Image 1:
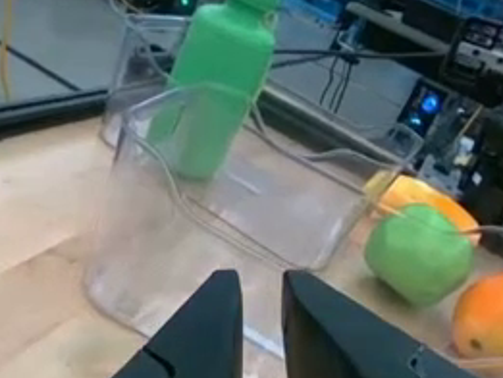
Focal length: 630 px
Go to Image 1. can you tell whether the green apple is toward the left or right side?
right
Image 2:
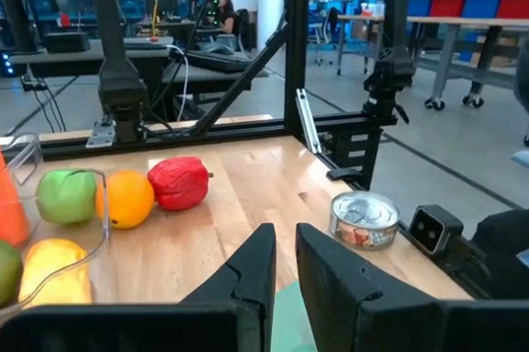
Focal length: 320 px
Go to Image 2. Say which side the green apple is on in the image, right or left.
left
